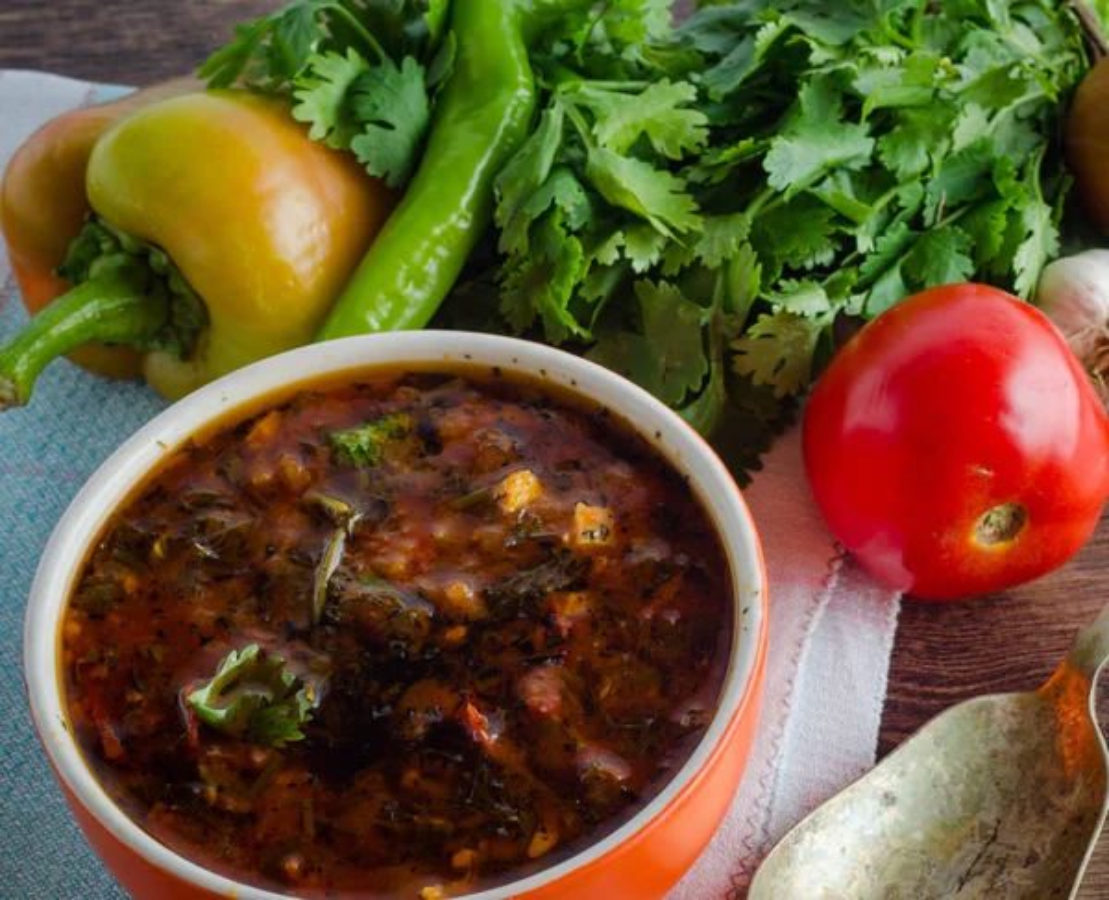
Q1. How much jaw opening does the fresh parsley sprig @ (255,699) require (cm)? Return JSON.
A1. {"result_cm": 1.7}

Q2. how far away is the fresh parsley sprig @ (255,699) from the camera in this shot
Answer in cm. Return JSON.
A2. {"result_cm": 39.0}

